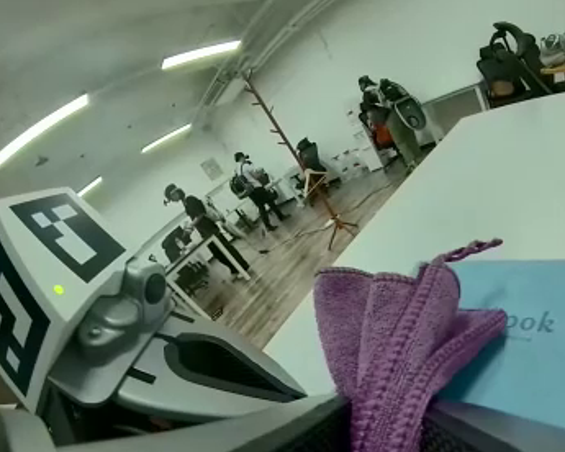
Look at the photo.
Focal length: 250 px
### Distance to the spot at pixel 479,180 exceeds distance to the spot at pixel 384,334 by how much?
~16.1 centimeters

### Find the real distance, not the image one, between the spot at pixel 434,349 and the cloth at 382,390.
~2.9 centimeters

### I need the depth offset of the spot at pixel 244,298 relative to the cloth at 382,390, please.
~290.3 centimeters

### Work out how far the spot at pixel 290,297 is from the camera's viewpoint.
~223.5 centimeters

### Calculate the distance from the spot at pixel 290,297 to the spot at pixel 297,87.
~434.4 centimeters

